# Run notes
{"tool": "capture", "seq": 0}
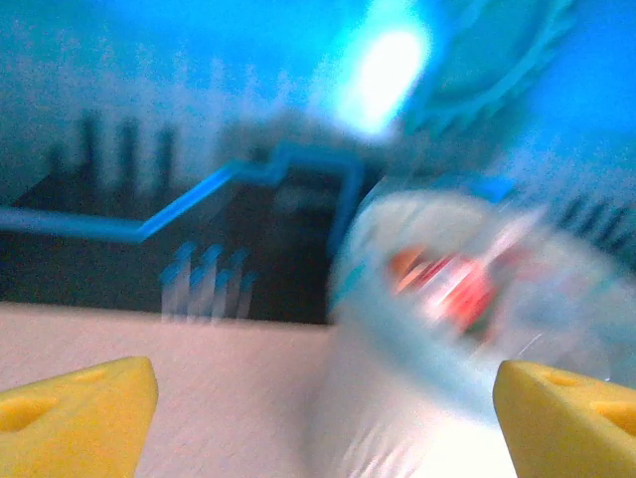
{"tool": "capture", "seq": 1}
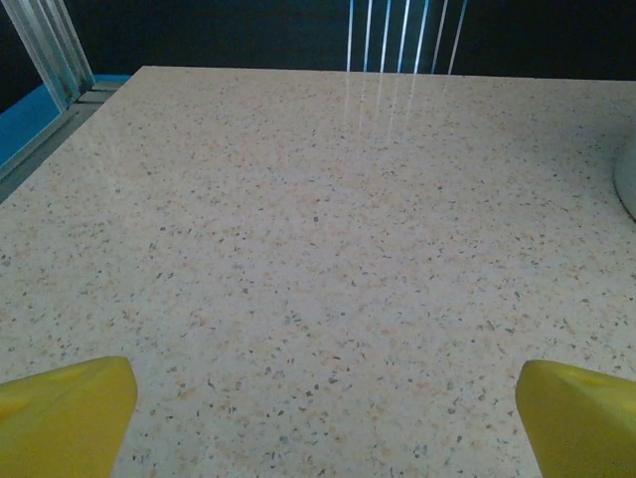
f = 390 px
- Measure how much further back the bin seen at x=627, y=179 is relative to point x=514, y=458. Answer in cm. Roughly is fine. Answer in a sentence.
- Along the optical axis, the bin seen at x=627, y=179 is offset behind point x=514, y=458 by 11 centimetres.
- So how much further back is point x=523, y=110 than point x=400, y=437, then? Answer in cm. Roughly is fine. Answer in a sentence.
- Relative to the camera, point x=523, y=110 is deeper than point x=400, y=437 by 20 centimetres.
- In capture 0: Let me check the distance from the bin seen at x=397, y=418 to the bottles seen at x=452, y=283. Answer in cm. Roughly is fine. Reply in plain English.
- Straight-line distance, the bin seen at x=397, y=418 to the bottles seen at x=452, y=283: 12 centimetres.
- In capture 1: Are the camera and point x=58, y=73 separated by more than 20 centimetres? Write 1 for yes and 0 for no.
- 1
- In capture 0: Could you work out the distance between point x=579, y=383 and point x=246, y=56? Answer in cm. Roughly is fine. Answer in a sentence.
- Between point x=579, y=383 and point x=246, y=56, the distance is 43 centimetres.
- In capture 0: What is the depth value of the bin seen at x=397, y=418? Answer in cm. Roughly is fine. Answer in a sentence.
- The range from the camera to the bin seen at x=397, y=418 is 28 centimetres.
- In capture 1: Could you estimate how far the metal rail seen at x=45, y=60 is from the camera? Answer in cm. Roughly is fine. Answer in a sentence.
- As far as I can tell, the metal rail seen at x=45, y=60 is 41 centimetres from the camera.
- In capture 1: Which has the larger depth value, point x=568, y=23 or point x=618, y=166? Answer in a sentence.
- Ranking point x=568, y=23 and point x=618, y=166 by depth, the farther comes out as point x=568, y=23.
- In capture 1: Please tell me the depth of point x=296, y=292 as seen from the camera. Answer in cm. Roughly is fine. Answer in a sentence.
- In camera coordinates, point x=296, y=292 has a depth of 21 centimetres.
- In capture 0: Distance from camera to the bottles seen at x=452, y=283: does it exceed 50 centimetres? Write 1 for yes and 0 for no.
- 0
